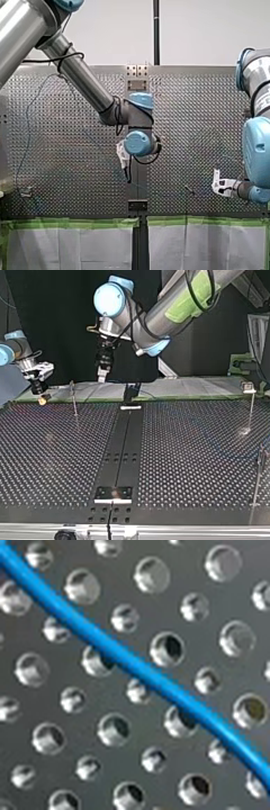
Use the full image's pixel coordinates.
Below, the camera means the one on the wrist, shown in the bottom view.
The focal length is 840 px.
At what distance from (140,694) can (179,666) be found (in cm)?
1.5

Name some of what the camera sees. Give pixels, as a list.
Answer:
- thin blue cable (104, 647)

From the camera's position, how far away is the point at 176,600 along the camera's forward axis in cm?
23.1

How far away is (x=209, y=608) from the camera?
22.8cm

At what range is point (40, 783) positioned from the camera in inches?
9.97

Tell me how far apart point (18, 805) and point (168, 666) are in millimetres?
63

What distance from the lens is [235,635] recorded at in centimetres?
22.9

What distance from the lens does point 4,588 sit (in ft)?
0.81

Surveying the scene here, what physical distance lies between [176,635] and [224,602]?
0.02 meters

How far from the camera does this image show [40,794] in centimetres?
25.4

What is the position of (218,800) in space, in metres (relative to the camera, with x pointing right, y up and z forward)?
(0.023, -0.035, 0.235)

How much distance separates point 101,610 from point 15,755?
5.1cm

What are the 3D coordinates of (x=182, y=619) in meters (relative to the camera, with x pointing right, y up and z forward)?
(0.013, 0.015, 0.231)

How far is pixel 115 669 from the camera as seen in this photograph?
9.45 inches

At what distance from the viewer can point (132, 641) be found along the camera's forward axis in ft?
0.78
